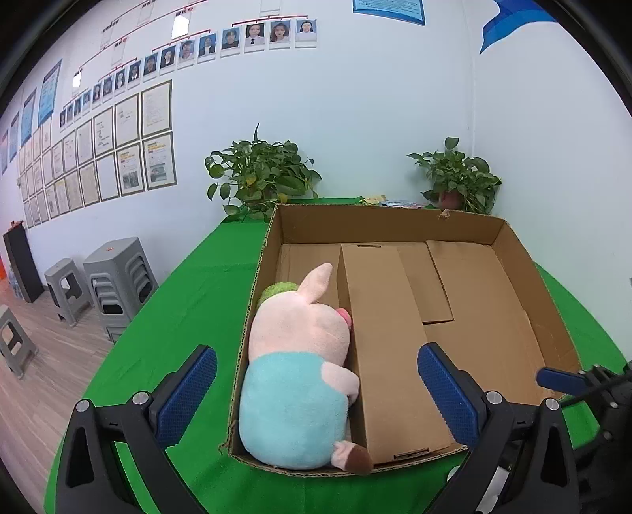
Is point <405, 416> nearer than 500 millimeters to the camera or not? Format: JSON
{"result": true}
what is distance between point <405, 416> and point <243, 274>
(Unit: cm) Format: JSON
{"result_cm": 51.3}
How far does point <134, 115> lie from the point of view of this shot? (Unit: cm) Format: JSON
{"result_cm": 100.9}
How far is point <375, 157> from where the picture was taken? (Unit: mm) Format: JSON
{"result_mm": 1218}
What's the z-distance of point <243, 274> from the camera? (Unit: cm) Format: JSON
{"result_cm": 61.0}
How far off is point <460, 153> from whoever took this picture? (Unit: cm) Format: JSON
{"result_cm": 99.4}
